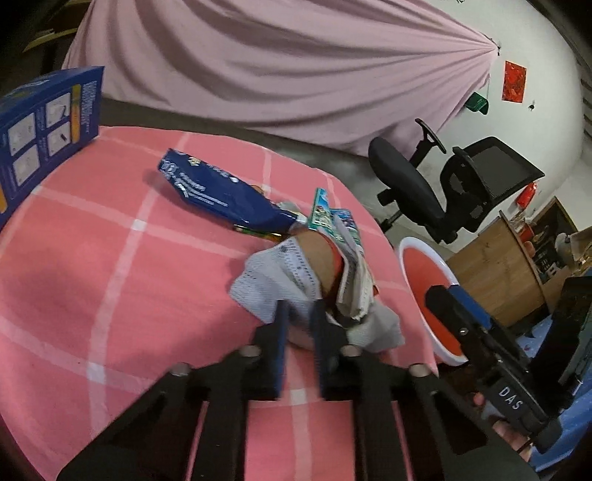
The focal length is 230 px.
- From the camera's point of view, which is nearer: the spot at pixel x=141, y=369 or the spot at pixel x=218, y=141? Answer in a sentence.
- When the spot at pixel x=141, y=369 and the spot at pixel x=218, y=141 are compared by distance to the camera, the closer is the spot at pixel x=141, y=369.
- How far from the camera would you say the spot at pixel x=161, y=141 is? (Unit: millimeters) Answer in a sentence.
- The depth of the spot at pixel x=161, y=141 is 193 millimetres.
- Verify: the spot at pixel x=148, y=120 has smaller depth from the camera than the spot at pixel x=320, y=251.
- nope
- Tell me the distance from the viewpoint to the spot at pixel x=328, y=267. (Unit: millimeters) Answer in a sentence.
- As far as I can tell, the spot at pixel x=328, y=267 is 131 millimetres from the camera.
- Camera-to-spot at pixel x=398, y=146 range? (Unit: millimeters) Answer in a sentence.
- The scene depth at the spot at pixel x=398, y=146 is 1035 millimetres.
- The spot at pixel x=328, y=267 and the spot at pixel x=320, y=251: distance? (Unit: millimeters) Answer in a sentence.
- The 3D distance between the spot at pixel x=328, y=267 and the spot at pixel x=320, y=251 comes to 11 millimetres.
